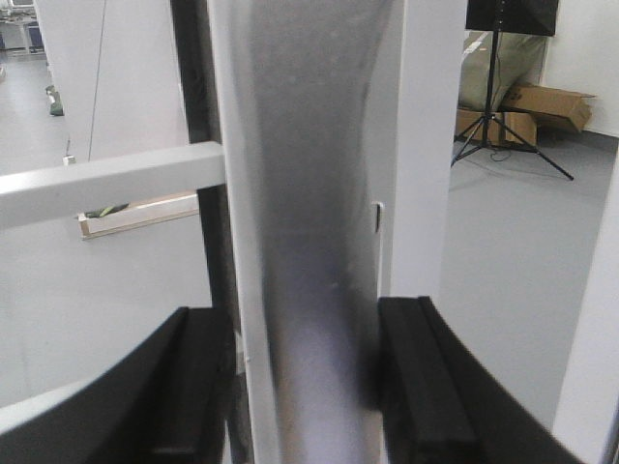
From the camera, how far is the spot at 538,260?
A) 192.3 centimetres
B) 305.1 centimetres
A
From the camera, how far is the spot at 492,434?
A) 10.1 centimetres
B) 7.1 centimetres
B
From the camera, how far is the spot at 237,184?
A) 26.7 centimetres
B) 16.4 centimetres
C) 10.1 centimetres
C
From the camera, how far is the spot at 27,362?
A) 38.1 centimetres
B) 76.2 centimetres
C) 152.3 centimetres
C
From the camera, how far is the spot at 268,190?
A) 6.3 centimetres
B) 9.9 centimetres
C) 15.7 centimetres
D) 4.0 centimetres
B
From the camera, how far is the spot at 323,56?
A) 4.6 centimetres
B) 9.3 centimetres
B
